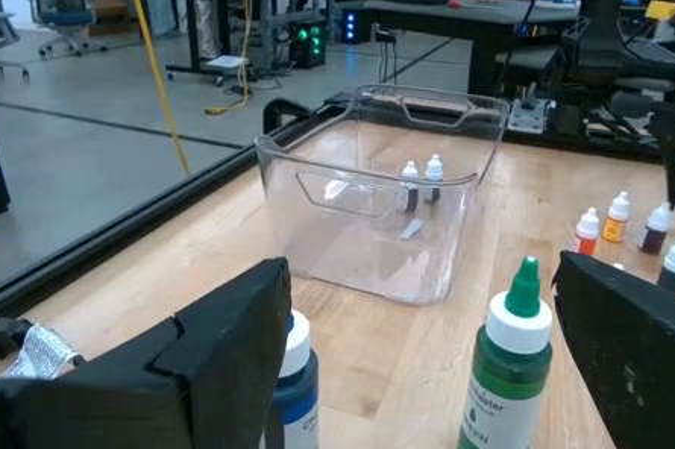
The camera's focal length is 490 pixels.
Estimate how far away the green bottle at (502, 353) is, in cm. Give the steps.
Actual size ~ 3.2 cm
Edges: (476, 349), (549, 362)
Size in the image = sqrt((549 - 476)**2 + (362 - 349)**2) = 74 px
Distance from the camera = focal length * actual size / size in the image = 490 * 3.2 / 74 = 21.2 cm
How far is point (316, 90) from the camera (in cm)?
327.2
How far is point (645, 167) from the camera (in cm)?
66.4
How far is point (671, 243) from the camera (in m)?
0.478
